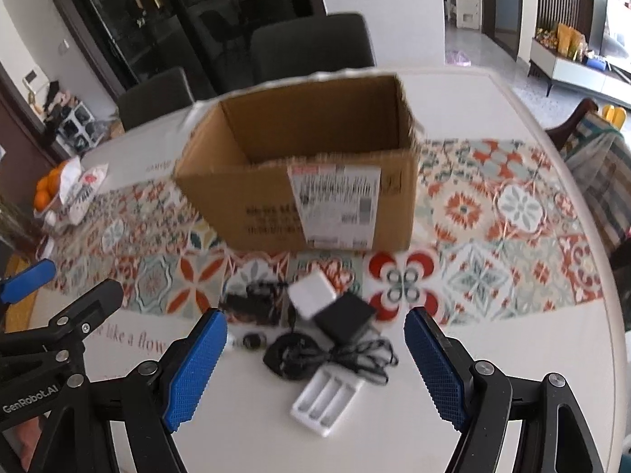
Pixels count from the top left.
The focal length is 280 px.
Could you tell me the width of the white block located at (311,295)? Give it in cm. 4.6 centimetres
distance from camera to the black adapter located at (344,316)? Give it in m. 0.268 metres
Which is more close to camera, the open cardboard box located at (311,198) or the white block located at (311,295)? the open cardboard box
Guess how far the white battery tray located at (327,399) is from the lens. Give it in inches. 9.8 inches
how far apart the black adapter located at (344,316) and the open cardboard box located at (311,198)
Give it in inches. 4.7 inches
